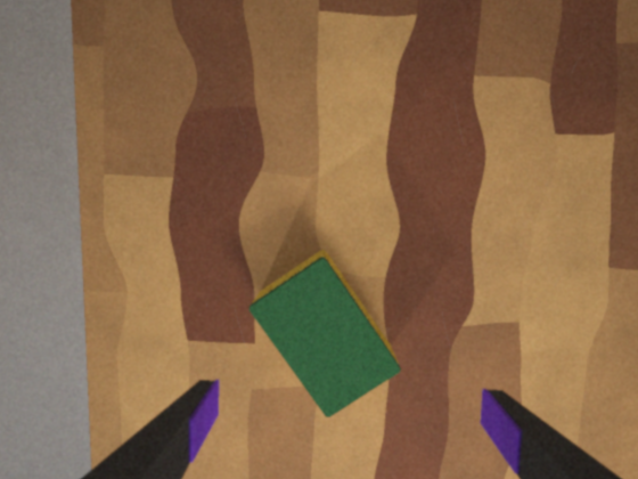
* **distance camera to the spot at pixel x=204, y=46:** 10 inches
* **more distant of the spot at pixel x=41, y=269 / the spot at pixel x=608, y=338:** the spot at pixel x=41, y=269
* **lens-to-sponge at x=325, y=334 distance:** 10 inches
